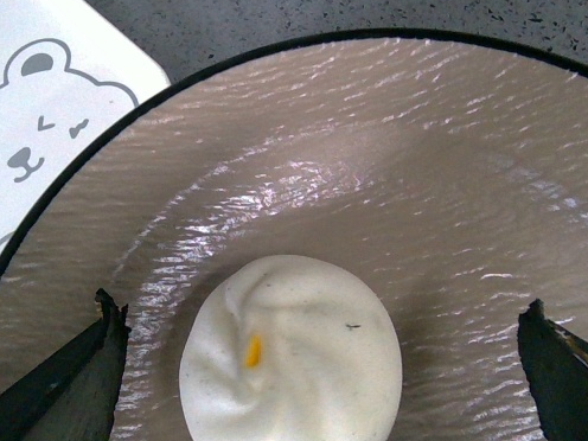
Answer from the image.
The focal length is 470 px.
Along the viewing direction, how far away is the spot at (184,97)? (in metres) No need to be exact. 0.15 m
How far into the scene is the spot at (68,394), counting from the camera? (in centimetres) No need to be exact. 7 cm
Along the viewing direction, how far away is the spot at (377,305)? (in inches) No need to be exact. 5 in
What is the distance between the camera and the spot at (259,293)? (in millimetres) 113 mm
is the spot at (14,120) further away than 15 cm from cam Yep
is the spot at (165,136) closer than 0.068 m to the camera Nope
